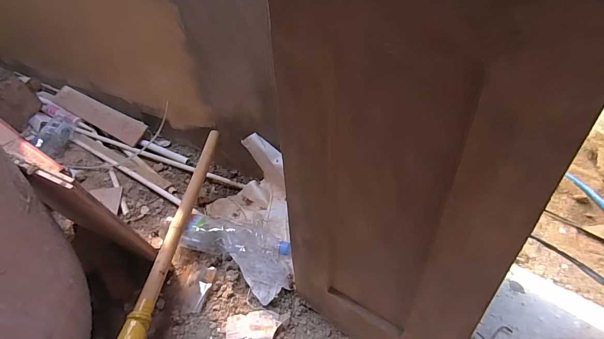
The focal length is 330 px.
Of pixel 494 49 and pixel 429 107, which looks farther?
pixel 429 107

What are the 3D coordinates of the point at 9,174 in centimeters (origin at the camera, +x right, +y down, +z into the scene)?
(-42.2, 0.7, 47.7)

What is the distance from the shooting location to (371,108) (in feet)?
1.376

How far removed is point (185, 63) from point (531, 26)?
2.958 feet

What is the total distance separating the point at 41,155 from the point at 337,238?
3.192 ft

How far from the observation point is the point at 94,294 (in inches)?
30.03

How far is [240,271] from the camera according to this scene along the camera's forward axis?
0.797m

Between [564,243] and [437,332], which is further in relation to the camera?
[564,243]

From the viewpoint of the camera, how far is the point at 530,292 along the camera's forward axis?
849 millimetres

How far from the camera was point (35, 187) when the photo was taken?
54.4cm

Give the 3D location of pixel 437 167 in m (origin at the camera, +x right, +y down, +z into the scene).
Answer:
(0.166, -0.002, 0.404)

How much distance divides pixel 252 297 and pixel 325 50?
594mm

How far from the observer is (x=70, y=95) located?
1.455 m

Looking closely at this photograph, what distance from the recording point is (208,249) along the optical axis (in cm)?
81.2

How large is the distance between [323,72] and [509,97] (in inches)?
8.23

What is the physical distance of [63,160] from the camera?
3.849 ft

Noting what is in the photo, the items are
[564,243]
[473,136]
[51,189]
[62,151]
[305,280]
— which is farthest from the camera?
[62,151]

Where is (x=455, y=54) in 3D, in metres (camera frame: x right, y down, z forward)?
(0.148, -0.111, 0.319)

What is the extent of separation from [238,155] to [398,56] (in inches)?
31.45

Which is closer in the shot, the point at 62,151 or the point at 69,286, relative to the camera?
the point at 69,286

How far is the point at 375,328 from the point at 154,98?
3.346 feet

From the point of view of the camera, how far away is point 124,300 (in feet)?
2.478

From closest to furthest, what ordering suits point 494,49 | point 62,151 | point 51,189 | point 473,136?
point 494,49, point 473,136, point 51,189, point 62,151
